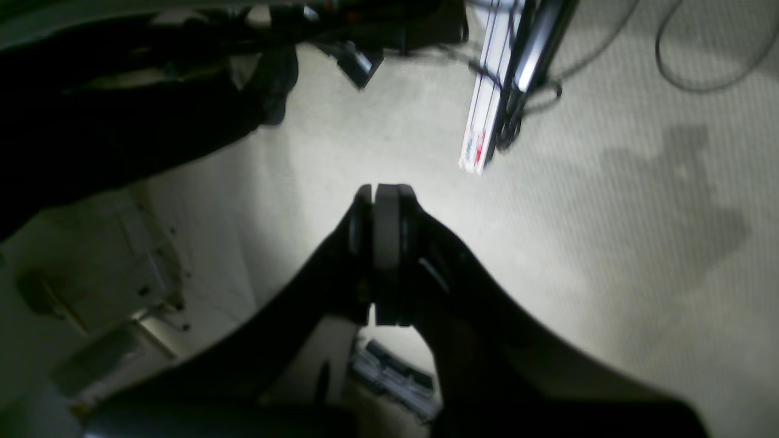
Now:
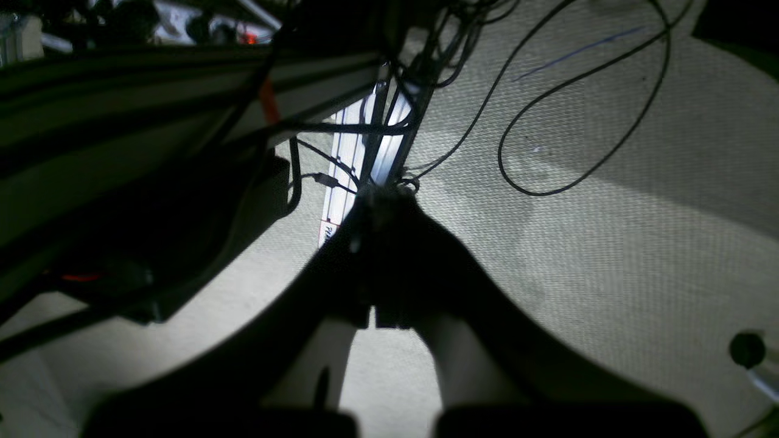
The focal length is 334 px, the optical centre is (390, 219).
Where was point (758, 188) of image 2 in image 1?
out of view
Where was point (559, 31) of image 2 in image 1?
out of view
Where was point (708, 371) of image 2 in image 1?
out of view
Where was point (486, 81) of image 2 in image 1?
out of view
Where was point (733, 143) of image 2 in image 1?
out of view
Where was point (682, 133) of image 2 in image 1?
out of view
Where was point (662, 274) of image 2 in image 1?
out of view
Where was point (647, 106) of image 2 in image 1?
out of view
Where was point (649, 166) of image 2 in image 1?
out of view
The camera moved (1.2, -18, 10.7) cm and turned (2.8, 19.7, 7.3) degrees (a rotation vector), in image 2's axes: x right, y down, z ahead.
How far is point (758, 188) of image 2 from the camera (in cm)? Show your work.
Same point in image 1: out of view, so can't triangulate
Estimated depth ≈ 48.3 cm
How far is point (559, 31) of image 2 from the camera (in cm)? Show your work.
Same point in image 1: out of view, so can't triangulate
Estimated depth ≈ 45.4 cm
